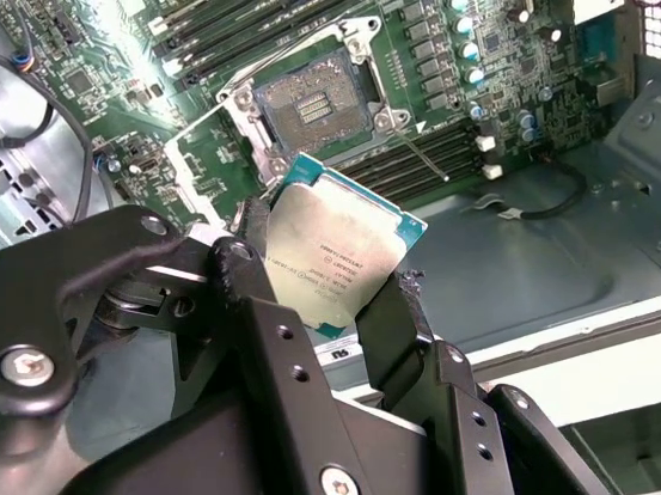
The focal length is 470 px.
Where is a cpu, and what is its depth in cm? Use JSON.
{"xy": [346, 257], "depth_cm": 14.6}
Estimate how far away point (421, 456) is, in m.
0.086
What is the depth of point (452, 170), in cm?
30.7
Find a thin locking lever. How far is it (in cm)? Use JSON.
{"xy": [434, 166], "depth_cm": 30.5}
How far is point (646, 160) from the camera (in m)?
0.219
